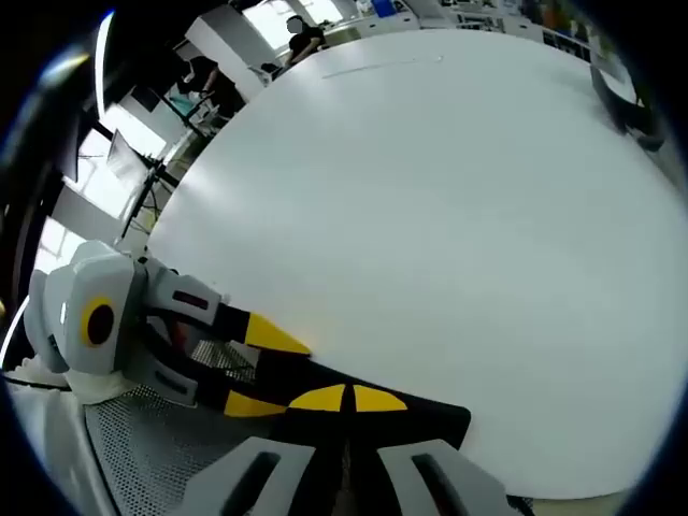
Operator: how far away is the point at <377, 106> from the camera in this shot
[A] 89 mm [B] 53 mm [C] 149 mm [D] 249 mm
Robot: D
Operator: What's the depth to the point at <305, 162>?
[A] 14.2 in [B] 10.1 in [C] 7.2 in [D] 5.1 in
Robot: B
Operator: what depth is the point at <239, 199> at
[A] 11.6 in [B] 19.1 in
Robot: A
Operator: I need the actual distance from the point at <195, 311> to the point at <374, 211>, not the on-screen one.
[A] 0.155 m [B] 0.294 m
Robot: A
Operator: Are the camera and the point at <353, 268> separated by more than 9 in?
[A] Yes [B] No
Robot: B
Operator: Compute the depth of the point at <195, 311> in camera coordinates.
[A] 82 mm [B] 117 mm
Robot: B
